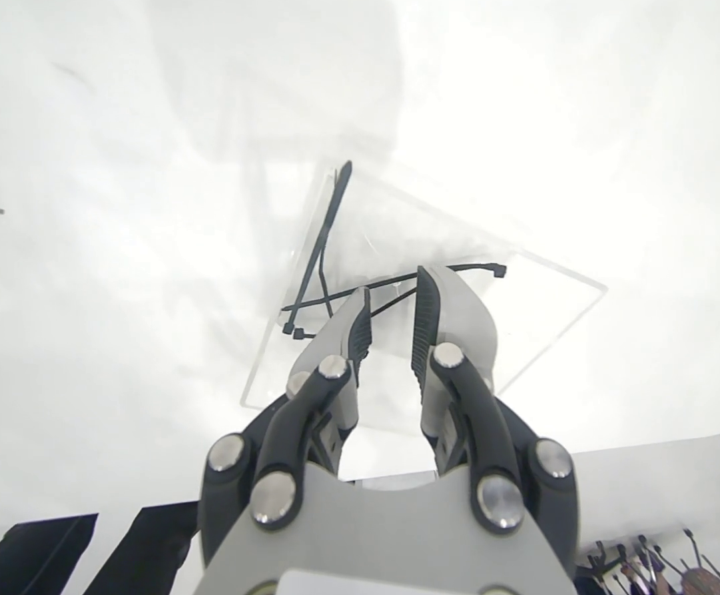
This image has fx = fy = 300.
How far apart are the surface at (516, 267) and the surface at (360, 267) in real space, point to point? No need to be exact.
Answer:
Approx. 71 millimetres.
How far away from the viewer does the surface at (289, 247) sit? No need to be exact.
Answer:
Approx. 122 millimetres.
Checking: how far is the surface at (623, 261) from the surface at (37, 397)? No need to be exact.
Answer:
Approx. 299 millimetres.
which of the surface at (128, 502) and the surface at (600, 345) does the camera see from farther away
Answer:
The surface at (128, 502).
